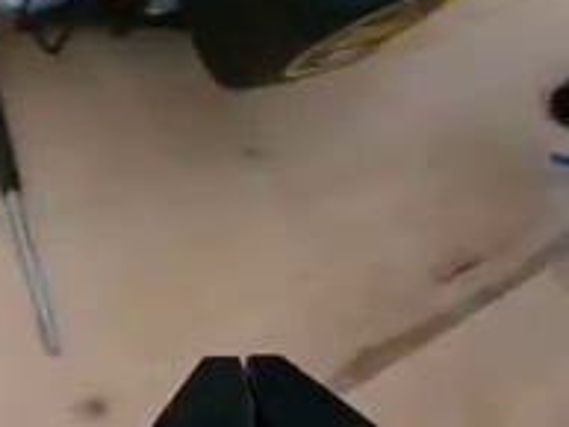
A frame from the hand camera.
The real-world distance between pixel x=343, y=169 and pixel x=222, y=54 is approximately 107 mm.
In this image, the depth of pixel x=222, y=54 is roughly 321 mm.
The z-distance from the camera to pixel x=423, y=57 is 480 mm.
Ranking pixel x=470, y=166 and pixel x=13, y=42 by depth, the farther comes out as pixel x=470, y=166.
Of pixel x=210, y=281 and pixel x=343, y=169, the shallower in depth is pixel x=210, y=281.
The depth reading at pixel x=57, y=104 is 358 mm.
